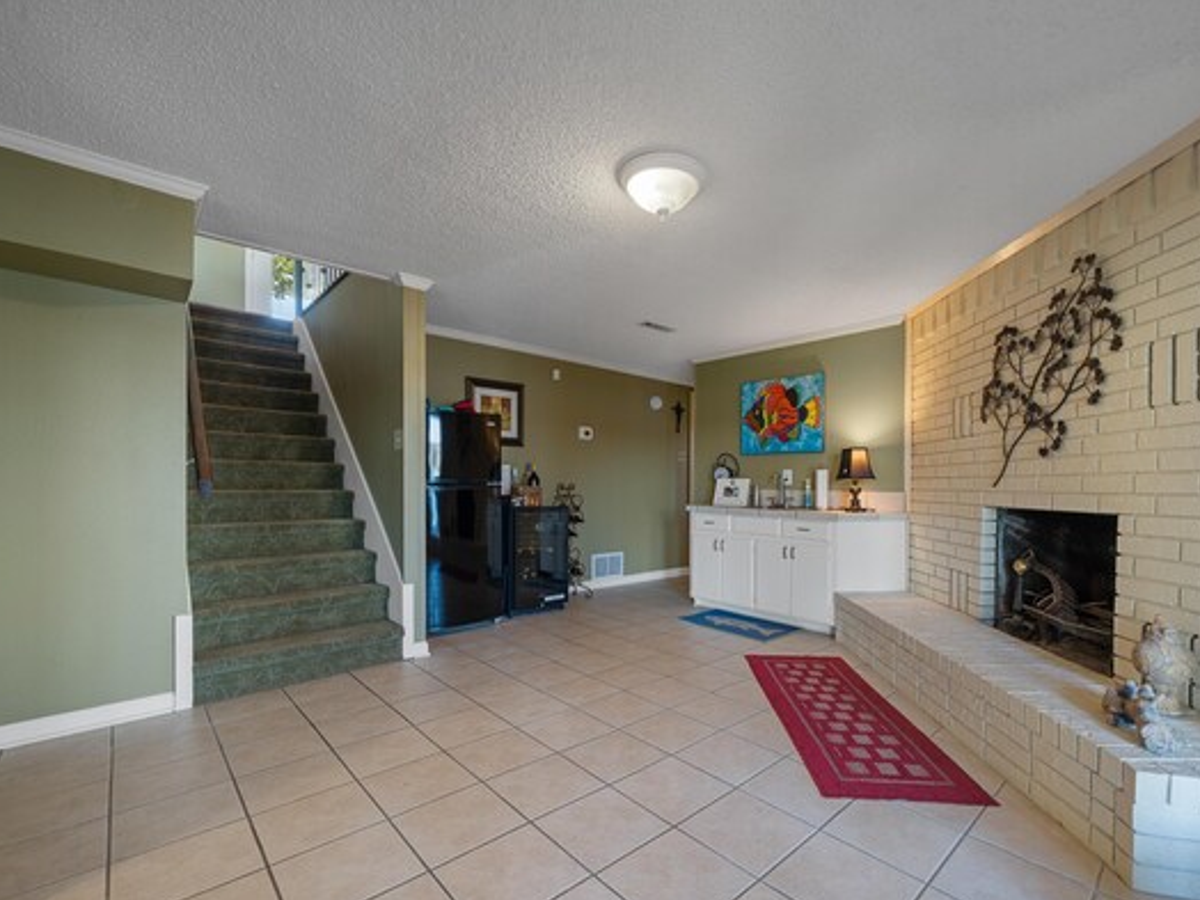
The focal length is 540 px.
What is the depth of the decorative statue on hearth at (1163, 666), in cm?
176.1
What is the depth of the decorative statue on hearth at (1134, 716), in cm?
168.2
